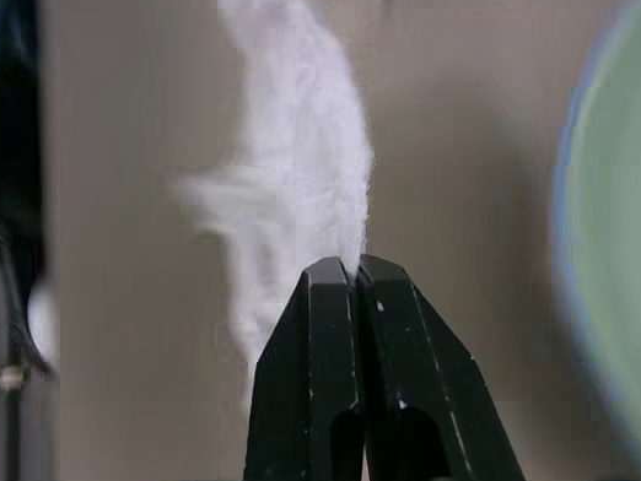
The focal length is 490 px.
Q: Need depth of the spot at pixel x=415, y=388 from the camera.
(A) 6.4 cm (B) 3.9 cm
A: (A)
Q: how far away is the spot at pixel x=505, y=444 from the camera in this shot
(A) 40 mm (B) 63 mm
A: (B)
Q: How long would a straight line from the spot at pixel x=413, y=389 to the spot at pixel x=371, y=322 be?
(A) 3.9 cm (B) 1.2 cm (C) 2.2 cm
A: (B)
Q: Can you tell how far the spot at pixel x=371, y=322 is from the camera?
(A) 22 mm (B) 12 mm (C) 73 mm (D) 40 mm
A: (C)
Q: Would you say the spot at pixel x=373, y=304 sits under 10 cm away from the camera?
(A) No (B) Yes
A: (B)
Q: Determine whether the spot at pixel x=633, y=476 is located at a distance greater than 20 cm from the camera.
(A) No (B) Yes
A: (A)
